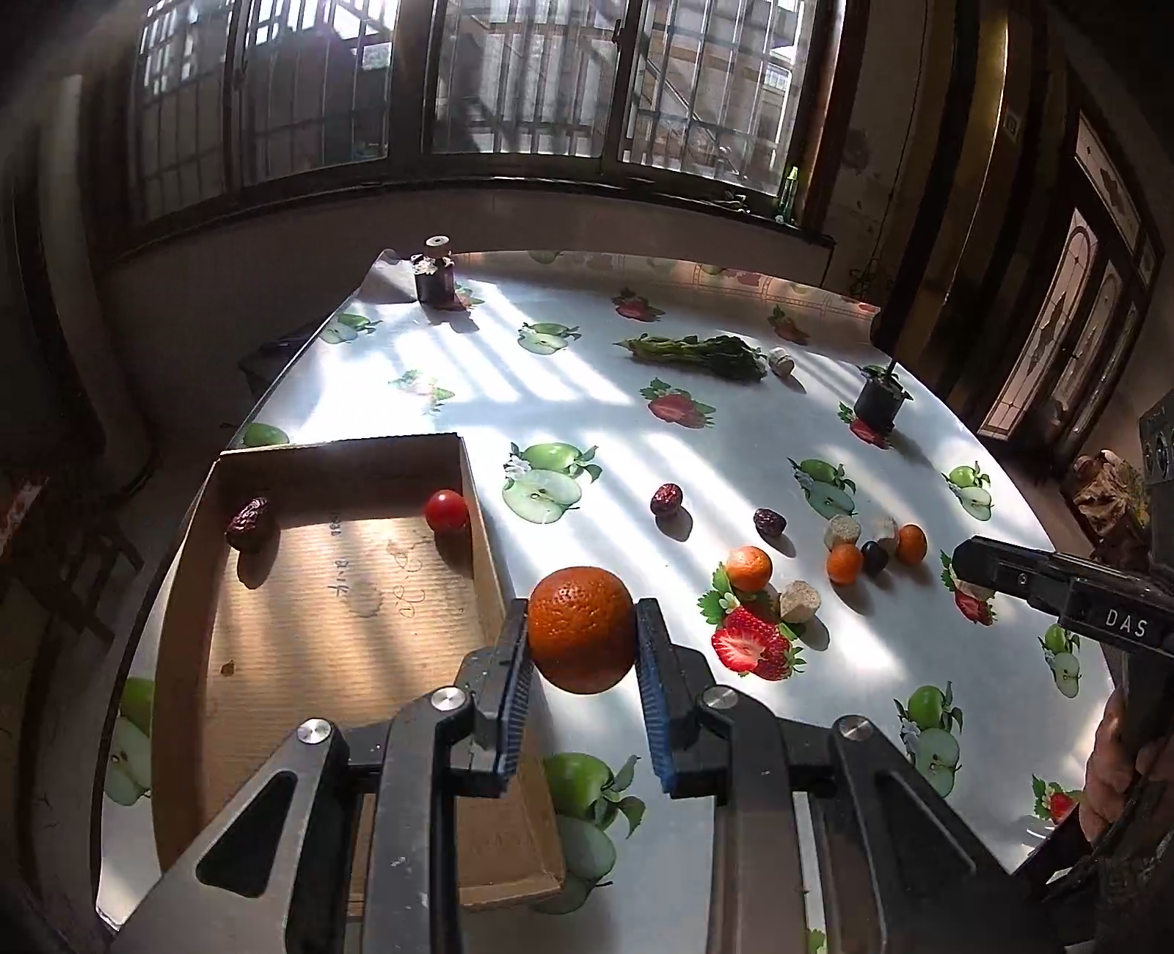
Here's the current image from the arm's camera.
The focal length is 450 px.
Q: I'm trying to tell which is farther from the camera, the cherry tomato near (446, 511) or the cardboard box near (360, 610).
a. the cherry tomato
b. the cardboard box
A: a
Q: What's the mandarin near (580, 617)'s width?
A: 2.6 cm
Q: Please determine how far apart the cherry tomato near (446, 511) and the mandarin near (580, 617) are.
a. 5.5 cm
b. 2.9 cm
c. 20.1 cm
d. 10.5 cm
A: c
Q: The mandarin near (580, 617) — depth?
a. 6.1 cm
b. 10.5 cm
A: b
